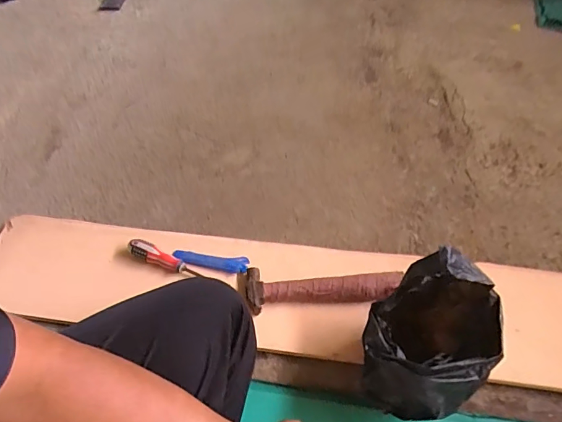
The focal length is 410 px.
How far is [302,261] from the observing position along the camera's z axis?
2.376ft

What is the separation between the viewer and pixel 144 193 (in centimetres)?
78.9

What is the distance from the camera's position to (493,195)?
82.7cm

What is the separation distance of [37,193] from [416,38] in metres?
1.015

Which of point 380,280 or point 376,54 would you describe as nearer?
point 380,280

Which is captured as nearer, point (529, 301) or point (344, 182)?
point (529, 301)

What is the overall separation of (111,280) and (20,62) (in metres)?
0.760

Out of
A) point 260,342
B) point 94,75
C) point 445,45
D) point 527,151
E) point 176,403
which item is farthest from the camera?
point 445,45

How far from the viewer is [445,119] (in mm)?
952

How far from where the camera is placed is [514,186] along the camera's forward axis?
0.843 m

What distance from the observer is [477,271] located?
55.2 cm

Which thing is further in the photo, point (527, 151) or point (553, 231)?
point (527, 151)

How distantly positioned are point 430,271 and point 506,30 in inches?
36.55

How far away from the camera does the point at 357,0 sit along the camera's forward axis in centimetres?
122.8

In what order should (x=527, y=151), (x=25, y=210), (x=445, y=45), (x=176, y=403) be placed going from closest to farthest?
(x=176, y=403) < (x=25, y=210) < (x=527, y=151) < (x=445, y=45)

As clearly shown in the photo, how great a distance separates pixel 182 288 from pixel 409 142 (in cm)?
61.3

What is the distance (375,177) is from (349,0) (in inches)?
27.26

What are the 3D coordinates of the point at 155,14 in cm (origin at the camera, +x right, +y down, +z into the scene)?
(-38.1, -59.4, 122.5)

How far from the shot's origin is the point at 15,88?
3.183 ft

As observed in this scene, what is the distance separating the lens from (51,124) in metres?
0.890

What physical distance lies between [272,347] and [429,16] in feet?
3.486

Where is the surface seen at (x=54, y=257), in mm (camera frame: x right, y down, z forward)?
(-406, 84, 712)

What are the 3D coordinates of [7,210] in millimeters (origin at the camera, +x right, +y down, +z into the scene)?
(-531, 0, 767)
